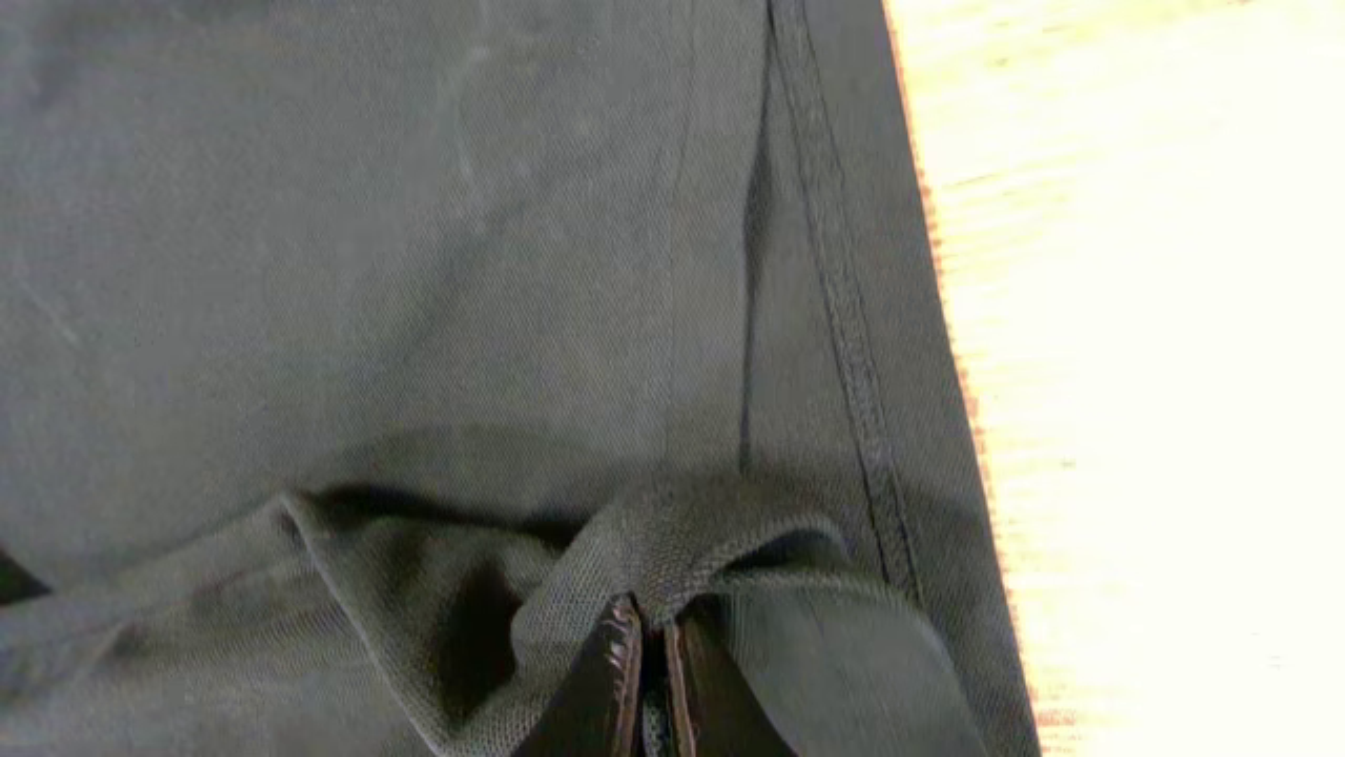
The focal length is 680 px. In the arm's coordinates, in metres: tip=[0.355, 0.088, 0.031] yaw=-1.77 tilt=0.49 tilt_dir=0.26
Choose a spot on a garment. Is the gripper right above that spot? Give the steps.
Garment: pixel (469, 261)
Where the gripper would land: (716, 553)
Gap right in the image ~ -0.055 m
Gap up in the image ~ 0.060 m
Image right, in the arm's axes = (cos(yaw), sin(yaw)) = (cos(-1.77), sin(-1.77)) = (-0.198, -0.980)
Image up, in the arm's axes = (-sin(yaw), cos(yaw)) = (0.980, -0.198)
Move = gap right * image right + gap up * image up = -0.055 * (-0.198, -0.980) + 0.060 * (0.980, -0.198) = (0.070, 0.042) m
New position = tip + move = (0.355, 0.088) + (0.070, 0.042) = (0.425, 0.130) m
Distance to move = sqrt(0.070**2 + 0.042**2) = 0.082 m
Lined up (within 0.02 m)? 0.082 >= 0.02, so no
